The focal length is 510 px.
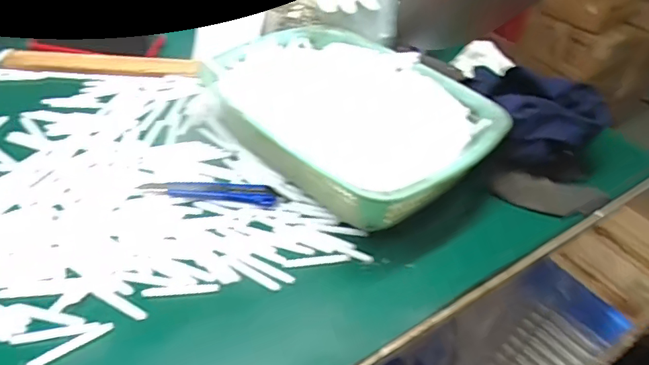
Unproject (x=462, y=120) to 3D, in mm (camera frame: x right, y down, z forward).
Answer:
(146, -66, 537)

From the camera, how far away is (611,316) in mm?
714

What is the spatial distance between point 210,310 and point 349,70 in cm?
31.0

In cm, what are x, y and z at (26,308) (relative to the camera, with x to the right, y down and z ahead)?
(-23.5, 9.9, 39.9)

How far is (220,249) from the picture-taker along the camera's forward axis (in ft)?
1.50

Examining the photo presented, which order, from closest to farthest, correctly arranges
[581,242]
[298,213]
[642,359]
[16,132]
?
[298,213] < [16,132] < [642,359] < [581,242]

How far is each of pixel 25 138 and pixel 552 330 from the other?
71.9cm

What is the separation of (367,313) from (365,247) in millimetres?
71

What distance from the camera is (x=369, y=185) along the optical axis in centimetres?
52.2

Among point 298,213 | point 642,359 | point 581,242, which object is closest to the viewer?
point 298,213

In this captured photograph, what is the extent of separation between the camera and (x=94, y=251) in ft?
1.46

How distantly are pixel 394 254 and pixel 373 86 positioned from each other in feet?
0.65

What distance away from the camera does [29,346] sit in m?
0.38

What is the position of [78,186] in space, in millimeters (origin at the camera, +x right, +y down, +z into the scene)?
(-242, 4, 497)

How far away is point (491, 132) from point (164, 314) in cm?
34.5

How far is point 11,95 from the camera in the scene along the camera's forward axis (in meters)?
0.60

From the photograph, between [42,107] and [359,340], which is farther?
[42,107]

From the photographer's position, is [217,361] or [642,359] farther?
[642,359]

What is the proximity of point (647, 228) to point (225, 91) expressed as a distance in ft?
4.15

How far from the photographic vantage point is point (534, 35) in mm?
1683

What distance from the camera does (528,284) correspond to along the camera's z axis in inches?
29.32

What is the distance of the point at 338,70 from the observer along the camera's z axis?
0.58m

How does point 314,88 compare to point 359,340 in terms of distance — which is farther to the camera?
point 314,88
